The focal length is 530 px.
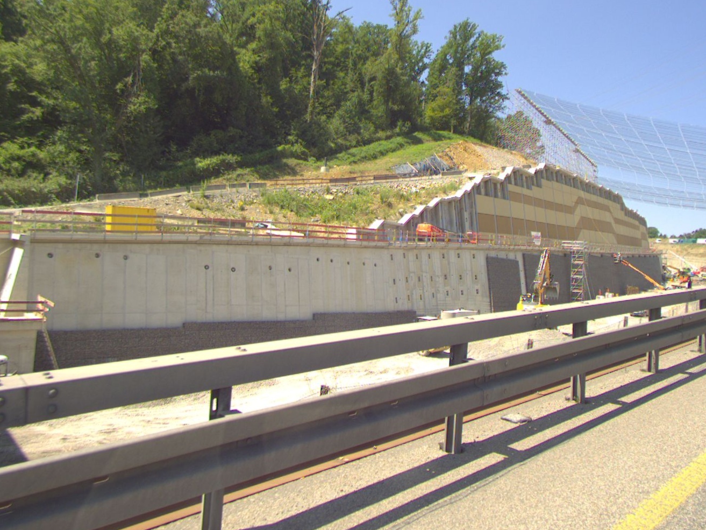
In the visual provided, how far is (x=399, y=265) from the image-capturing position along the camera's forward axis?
50408 mm

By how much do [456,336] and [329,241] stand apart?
13.1 m

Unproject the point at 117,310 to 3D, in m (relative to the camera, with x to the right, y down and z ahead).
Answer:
(-13.81, 2.57, 30.98)

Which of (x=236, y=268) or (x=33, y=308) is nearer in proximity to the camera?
(x=33, y=308)

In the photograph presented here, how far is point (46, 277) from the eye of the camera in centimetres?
2854

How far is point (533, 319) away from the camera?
45620mm

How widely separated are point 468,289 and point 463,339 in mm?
17215

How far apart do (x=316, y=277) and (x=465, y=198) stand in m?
31.8

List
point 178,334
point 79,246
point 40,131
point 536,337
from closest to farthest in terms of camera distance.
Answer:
point 79,246
point 178,334
point 536,337
point 40,131

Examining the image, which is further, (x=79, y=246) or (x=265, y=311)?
(x=265, y=311)

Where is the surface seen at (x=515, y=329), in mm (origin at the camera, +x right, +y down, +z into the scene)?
(13225, 4986, 44162)

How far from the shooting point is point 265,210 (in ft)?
179

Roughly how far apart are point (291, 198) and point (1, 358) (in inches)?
1561

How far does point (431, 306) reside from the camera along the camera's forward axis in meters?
54.6

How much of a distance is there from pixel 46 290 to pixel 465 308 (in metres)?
38.4

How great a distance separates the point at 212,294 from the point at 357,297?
45.6ft

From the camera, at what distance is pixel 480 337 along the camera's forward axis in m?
43.8

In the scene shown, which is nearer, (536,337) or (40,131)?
(536,337)

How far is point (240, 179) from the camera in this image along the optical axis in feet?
223

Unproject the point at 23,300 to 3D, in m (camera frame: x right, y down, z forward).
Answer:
(-15.44, 1.61, 24.62)

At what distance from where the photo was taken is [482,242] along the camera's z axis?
201 ft

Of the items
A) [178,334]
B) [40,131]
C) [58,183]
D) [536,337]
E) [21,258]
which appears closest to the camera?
[21,258]

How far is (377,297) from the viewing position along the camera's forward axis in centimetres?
4697
